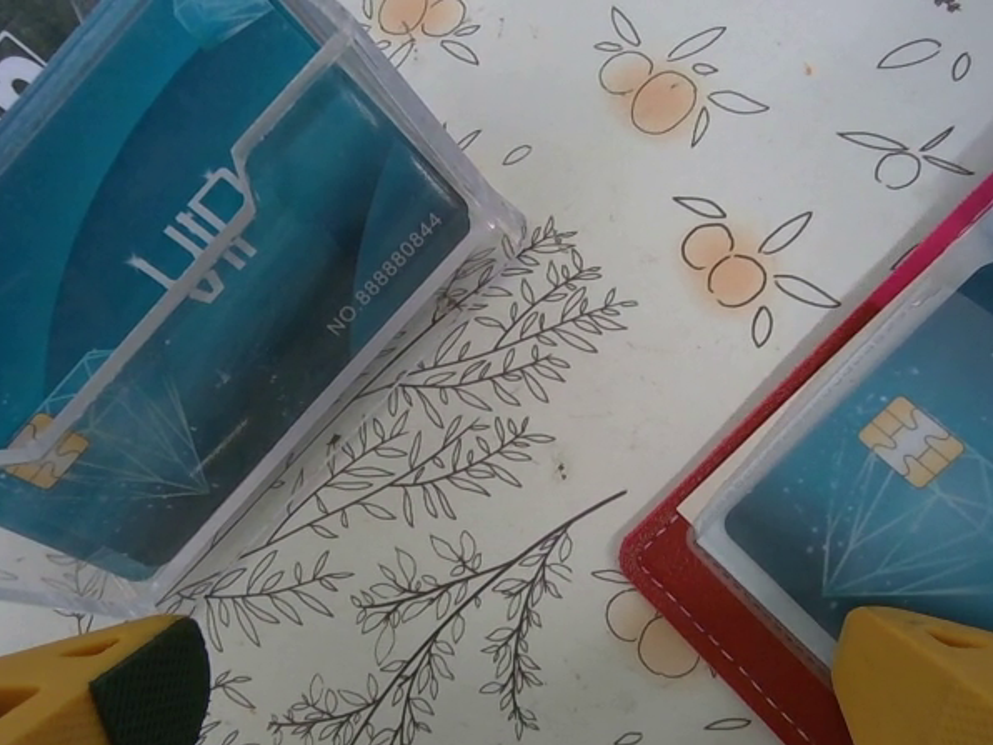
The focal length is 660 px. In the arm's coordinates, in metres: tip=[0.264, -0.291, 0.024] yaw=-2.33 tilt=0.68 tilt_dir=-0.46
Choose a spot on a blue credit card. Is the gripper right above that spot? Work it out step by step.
Blue credit card: pixel (907, 504)
Going straight down, the gripper lands at: (545, 627)
Error right in the picture ≈ 0.055 m
Error up in the picture ≈ 0.019 m
Picture right, in the arm's axes = (cos(yaw), sin(yaw)) = (cos(-2.33), sin(-2.33)) = (-0.688, -0.725)
Picture up, in the arm's axes = (-sin(yaw), cos(yaw)) = (0.725, -0.688)
Move = error right × picture right + error up × picture up = 0.055 × (-0.688, -0.725) + 0.019 × (0.725, -0.688) = (-0.024, -0.053) m
Target = tip + move = (0.264, -0.291) + (-0.024, -0.053) = (0.240, -0.344) m
Length of the move = √((-0.024)² + (-0.053)²) = 0.058 m
Lined up (within 0.02 m)? 0.058 ≥ 0.02, so no
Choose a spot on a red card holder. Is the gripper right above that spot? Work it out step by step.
Red card holder: pixel (782, 682)
Going straight down, the gripper lands at: (545, 627)
Error right in the picture ≈ 0.037 m
Error up in the picture ≈ -0.007 m
Picture right, in the arm's axes = (cos(yaw), sin(yaw)) = (cos(-2.33), sin(-2.33)) = (-0.688, -0.725)
Picture up, in the arm's axes = (-sin(yaw), cos(yaw)) = (0.725, -0.688)
Move = error right × picture right + error up × picture up = 0.037 × (-0.688, -0.725) + (-0.007) × (0.725, -0.688) = (-0.031, -0.022) m
Target = tip + move = (0.264, -0.291) + (-0.031, -0.022) = (0.233, -0.313) m
Length of the move = √((-0.031)² + (-0.022)²) = 0.038 m
Lined up (within 0.02 m)? 0.038 ≥ 0.02, so no
